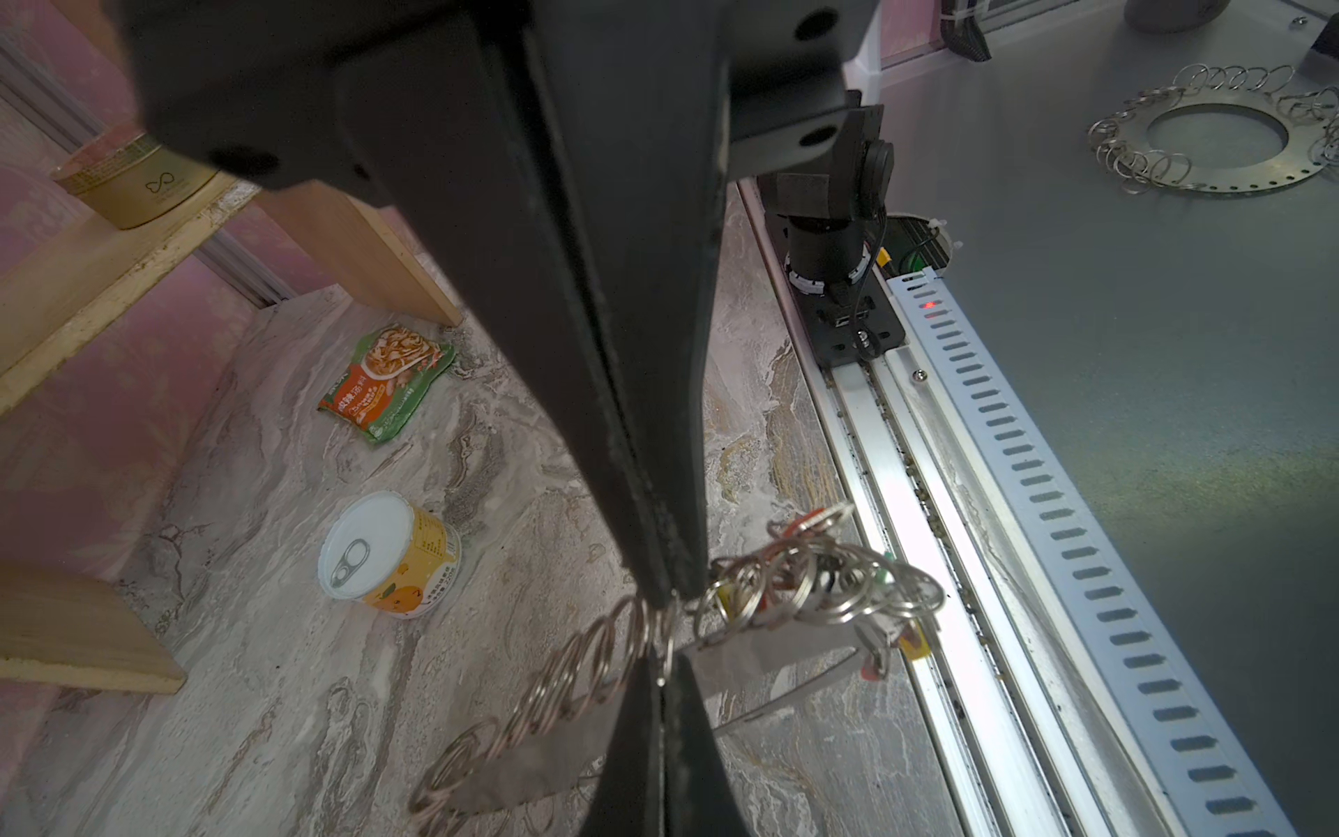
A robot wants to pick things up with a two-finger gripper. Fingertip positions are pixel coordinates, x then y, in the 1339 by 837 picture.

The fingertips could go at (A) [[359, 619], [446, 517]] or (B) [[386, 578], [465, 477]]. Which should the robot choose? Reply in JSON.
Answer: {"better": "A", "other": "finger_hits_object"}

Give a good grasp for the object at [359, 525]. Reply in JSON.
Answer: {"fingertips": [[358, 618], [428, 499]]}

